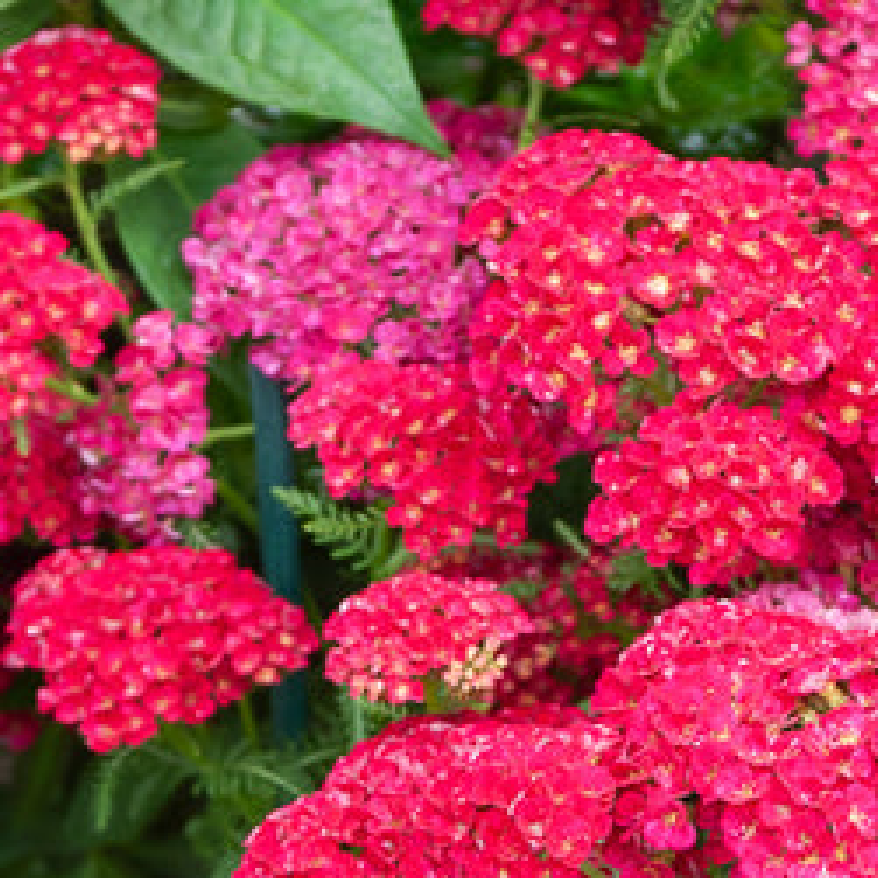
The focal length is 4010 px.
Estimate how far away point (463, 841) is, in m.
0.760
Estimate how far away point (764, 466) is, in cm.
81.2
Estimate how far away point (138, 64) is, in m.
0.936
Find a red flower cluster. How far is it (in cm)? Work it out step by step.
Pixel: (452, 848)
Opposite edges: (236, 872), (666, 865)
Apparent size = sqrt((666 - 236)^2 + (872 - 865)^2) = 430 px
Real size ≈ 8.3 cm
Depth = focal length * real size / apparent size = 4010 * 8.3 / 430 = 77.4 cm
